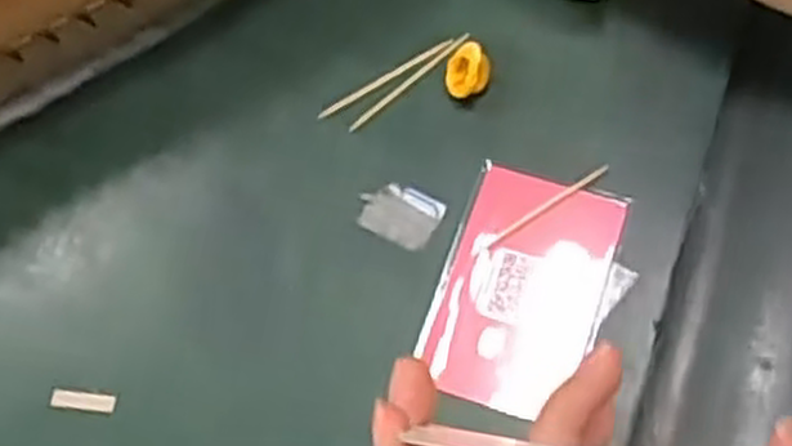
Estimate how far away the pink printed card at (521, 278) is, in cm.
36.6
